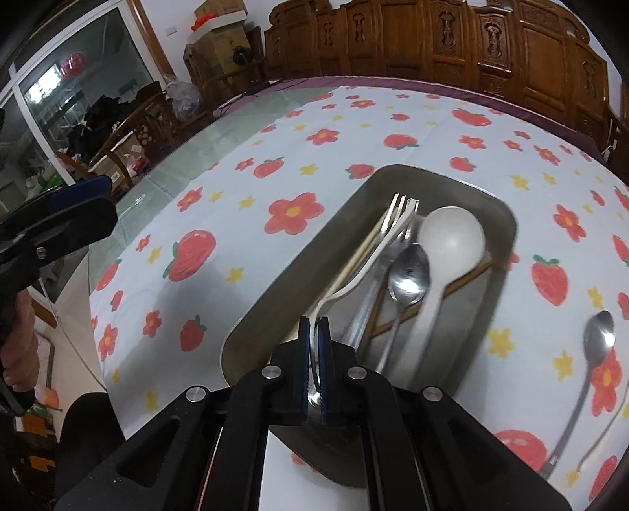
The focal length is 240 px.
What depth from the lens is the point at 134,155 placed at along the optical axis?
1021 millimetres

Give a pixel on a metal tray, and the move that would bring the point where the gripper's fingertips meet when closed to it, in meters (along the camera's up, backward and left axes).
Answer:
(450, 183), offset (0.102, -0.037, -0.110)

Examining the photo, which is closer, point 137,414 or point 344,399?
point 344,399

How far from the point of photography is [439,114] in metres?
0.341

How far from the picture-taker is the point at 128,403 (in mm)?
174

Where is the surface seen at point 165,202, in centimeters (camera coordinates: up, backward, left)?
(12.1, -39.5, 28.7)

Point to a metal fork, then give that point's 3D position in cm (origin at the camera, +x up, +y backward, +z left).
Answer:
[362,310], at (-3.3, -17.4, -3.6)

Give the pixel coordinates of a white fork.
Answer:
(374, 256)

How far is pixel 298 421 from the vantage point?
65 mm

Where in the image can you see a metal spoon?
(590,361)

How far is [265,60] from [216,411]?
2.054 m

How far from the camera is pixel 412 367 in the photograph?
134 mm

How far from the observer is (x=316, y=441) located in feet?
0.417

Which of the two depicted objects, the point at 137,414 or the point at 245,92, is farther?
the point at 245,92

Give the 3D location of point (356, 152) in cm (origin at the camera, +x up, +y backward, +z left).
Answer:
(15.8, -31.1, -6.0)

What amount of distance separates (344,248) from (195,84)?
2.083 metres

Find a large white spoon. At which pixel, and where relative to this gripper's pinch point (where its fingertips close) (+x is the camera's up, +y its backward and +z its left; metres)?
(451, 235), offset (0.059, -0.035, -0.106)

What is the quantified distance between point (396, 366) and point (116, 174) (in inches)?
63.85

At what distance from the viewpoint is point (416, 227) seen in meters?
0.196

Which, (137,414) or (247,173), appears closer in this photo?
(137,414)

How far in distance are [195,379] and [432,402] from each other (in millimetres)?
194

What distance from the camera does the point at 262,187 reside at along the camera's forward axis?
0.316m
